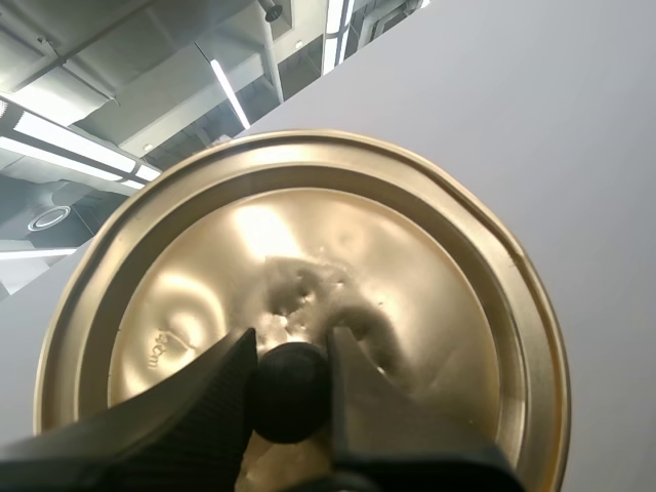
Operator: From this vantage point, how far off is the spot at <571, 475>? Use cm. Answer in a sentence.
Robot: The depth at the spot at <571, 475> is 42.8 centimetres.
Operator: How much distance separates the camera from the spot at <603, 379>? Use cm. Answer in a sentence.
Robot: The depth at the spot at <603, 379> is 42.5 centimetres.
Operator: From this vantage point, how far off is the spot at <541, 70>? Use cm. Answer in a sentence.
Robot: The spot at <541, 70> is at a depth of 39.2 centimetres.
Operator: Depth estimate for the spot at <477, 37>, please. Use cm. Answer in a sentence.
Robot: From where the picture was taken, the spot at <477, 37> is about 38.9 centimetres away.
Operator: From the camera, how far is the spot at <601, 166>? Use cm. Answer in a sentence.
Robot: The distance from the camera to the spot at <601, 166> comes out to 40.6 centimetres.
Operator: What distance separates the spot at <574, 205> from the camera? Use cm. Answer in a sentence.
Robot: The depth at the spot at <574, 205> is 40.7 centimetres.
